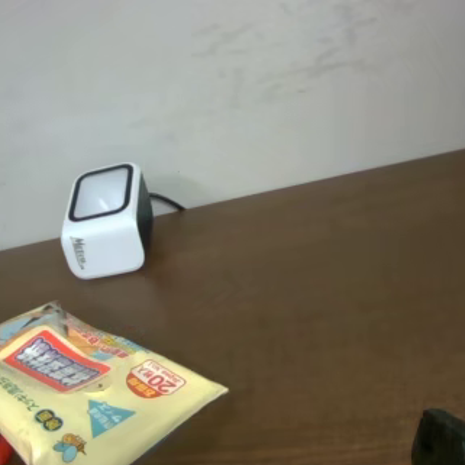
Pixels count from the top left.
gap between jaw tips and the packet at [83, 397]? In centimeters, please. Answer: 23 centimeters.
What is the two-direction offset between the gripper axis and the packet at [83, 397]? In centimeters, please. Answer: Left by 7 centimeters; down by 14 centimeters.
